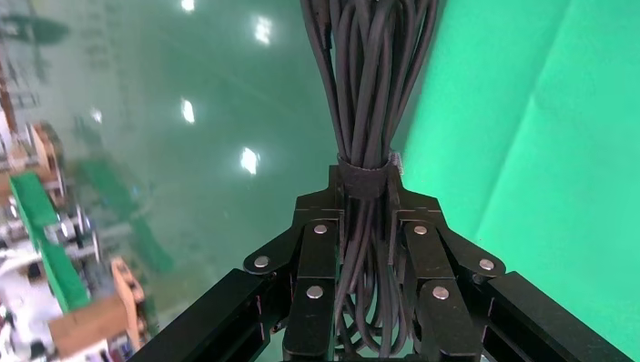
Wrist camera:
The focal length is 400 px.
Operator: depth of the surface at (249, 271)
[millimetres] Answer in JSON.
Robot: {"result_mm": 107}
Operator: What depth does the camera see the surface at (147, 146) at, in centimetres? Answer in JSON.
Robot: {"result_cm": 109.0}
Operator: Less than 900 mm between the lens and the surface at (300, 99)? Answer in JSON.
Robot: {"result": true}
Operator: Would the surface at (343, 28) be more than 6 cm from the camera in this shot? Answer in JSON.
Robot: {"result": true}
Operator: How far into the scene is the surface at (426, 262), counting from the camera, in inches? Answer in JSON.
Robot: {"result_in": 4.2}
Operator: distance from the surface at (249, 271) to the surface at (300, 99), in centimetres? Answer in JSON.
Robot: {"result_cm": 49.8}
